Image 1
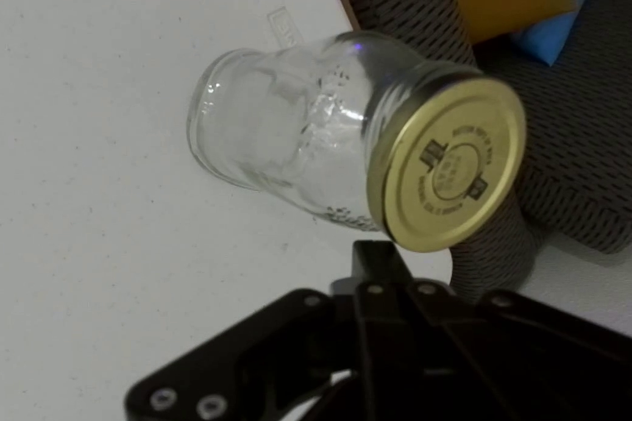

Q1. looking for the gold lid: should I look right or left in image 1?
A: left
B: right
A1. B

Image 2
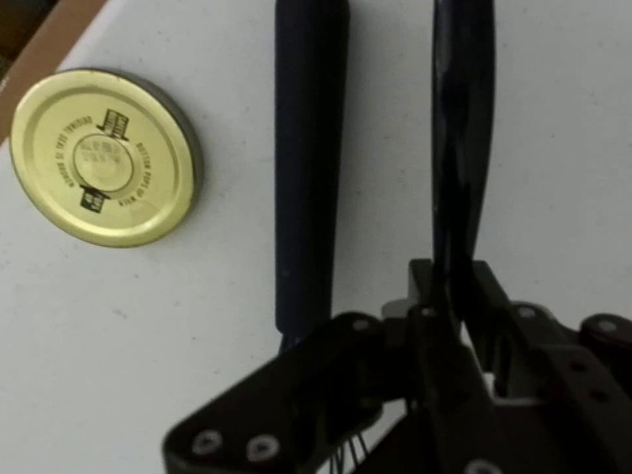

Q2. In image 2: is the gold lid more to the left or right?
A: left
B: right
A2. A

